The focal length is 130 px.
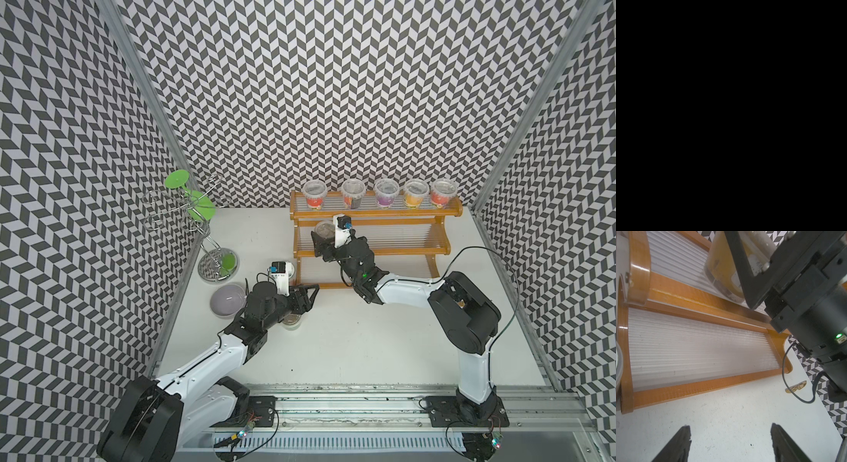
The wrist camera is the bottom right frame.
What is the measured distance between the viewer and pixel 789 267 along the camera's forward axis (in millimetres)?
95

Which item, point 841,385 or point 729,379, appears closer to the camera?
point 841,385

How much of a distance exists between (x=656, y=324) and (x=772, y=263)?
24.2 centimetres

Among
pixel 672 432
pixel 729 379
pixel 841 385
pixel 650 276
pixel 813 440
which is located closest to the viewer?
pixel 650 276

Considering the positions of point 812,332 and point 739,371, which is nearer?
point 812,332

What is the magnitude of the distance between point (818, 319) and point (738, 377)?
209mm

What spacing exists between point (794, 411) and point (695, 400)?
344mm

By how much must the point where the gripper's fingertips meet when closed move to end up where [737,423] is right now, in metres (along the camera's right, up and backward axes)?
(0.018, -0.096, -0.172)

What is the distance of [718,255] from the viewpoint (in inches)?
5.29

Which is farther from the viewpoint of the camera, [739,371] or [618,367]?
[739,371]

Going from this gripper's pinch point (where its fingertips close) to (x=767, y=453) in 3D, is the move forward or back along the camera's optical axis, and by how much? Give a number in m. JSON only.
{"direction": "back", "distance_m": 0.029}

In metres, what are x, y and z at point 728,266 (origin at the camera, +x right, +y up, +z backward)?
(-0.004, 0.074, -0.133)

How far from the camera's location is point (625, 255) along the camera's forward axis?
0.276ft

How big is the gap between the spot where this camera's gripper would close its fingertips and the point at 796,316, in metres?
0.098

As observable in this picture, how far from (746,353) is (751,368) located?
48 millimetres

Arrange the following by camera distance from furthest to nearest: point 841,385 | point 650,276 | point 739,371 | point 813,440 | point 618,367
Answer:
point 813,440 > point 739,371 > point 841,385 > point 618,367 > point 650,276

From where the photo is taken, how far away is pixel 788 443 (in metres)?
0.068

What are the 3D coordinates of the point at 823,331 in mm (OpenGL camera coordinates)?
(82, 12, -124)

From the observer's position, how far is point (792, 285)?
10.3cm

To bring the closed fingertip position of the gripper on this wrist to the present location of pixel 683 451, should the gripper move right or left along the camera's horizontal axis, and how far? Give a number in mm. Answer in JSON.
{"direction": "left", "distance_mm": 24}

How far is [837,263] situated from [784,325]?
4.8cm

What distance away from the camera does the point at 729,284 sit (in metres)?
0.144

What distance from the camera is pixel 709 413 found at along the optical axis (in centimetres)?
23.7

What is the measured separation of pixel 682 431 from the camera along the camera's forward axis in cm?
8.0

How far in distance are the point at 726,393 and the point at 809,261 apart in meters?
0.253

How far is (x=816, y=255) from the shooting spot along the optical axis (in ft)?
0.311

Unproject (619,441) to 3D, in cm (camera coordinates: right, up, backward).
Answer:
(-13.8, -11.0, -14.4)
